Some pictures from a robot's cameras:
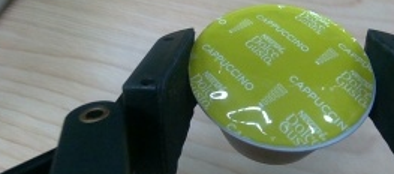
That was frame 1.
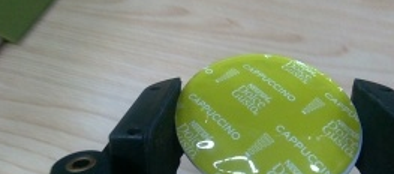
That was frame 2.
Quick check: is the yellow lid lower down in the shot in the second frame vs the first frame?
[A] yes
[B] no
[A] yes
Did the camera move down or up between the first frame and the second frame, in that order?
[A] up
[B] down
[A] up
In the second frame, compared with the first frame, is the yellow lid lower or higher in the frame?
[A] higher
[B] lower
[B] lower
